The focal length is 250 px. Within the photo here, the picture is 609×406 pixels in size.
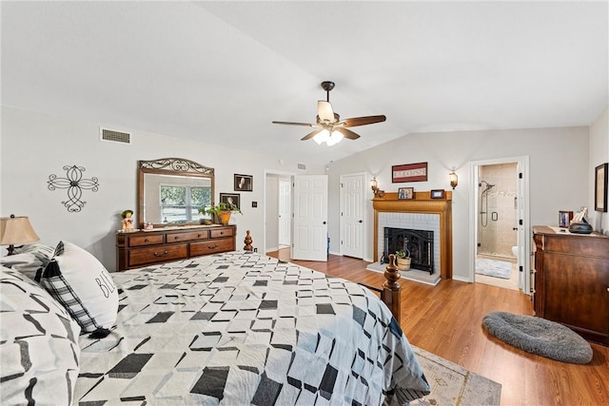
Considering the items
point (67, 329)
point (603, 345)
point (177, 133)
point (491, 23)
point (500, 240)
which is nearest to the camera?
point (67, 329)

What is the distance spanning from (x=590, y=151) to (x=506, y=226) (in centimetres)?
309

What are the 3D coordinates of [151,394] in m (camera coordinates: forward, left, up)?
(0.78, 0.48, -0.60)

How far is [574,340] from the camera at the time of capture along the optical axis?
2.20 m

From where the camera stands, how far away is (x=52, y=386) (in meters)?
0.65

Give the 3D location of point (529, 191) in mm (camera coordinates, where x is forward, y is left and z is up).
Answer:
(3559, -3250, 165)

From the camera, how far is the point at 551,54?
187cm

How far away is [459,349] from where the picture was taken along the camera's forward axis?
224 centimetres

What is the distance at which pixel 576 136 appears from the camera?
10.6ft

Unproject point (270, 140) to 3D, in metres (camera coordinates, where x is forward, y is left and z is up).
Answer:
(4.49, 0.62, 1.15)

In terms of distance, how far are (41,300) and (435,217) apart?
4847mm

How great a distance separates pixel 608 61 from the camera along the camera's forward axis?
6.08ft

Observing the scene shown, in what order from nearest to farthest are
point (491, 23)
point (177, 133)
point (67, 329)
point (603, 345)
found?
1. point (67, 329)
2. point (491, 23)
3. point (603, 345)
4. point (177, 133)

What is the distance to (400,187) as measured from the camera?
16.1ft

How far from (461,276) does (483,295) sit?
26.3 inches

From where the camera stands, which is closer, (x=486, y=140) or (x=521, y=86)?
(x=521, y=86)

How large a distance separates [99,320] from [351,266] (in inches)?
174

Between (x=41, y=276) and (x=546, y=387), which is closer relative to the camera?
(x=41, y=276)

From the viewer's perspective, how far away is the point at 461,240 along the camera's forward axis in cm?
420

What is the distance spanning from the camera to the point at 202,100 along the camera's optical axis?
2.98 meters

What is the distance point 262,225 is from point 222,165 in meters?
1.49

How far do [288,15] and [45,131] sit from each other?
3.09 metres
